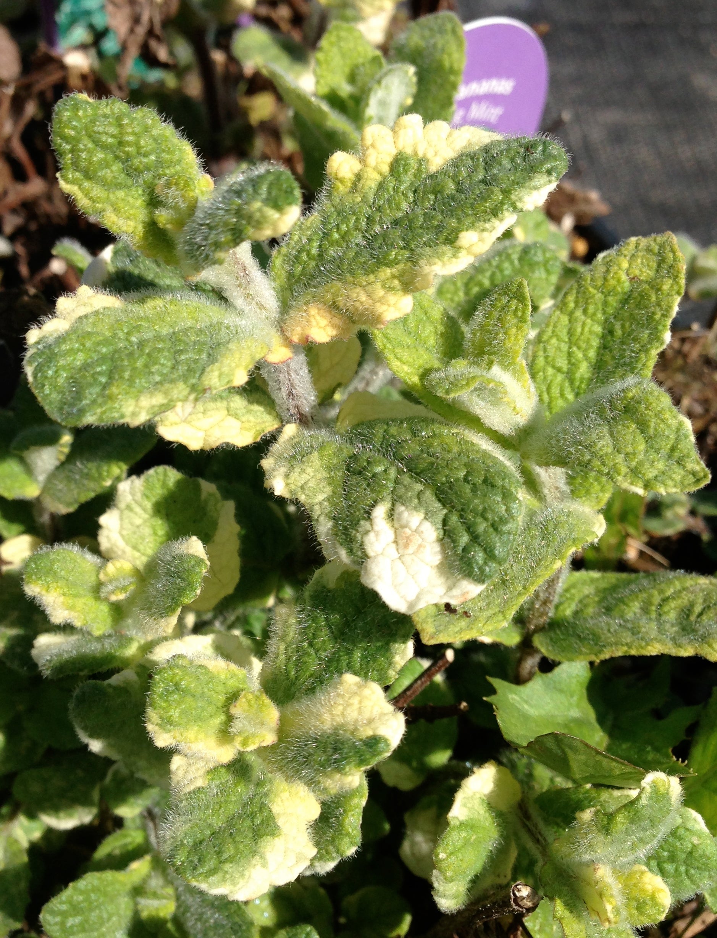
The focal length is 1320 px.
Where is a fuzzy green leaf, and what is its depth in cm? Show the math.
Location: (404, 222)
Edges: (283, 304), (547, 141)
Apparent size = √((547 − 283)² + (304 − 141)²) = 310 px
Real size ≈ 4.1 cm
Distance from the camera = focal length × real size / apparent size = 1320 × 4.1 / 310 = 17.5 cm
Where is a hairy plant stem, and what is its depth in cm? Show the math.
Location: (538, 623)
Edges: (518, 683), (565, 564)
Apparent size = √((565 − 518)² + (683 − 564)²) = 128 px
Real size ≈ 2.0 cm
Distance from the camera = focal length × real size / apparent size = 1320 × 2.0 / 128 = 20.6 cm
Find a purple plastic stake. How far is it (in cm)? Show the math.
Location: (502, 77)
Edges: (501, 16), (503, 132)
Apparent size = √((503 − 501)² + (132 − 16)²) = 116 px
Real size ≈ 2.5 cm
Distance from the camera = focal length × real size / apparent size = 1320 × 2.5 / 116 = 28.4 cm
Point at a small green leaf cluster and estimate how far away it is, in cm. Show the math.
Location: (362, 83)
Edges: (283, 99), (464, 58)
Apparent size = √((464 − 283)² + (99 − 58)²) = 186 px
Real size ≈ 3.5 cm
Distance from the camera = focal length × real size / apparent size = 1320 × 3.5 / 186 = 24.8 cm
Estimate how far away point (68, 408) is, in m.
0.16
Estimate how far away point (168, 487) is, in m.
0.21
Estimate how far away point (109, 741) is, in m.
0.19
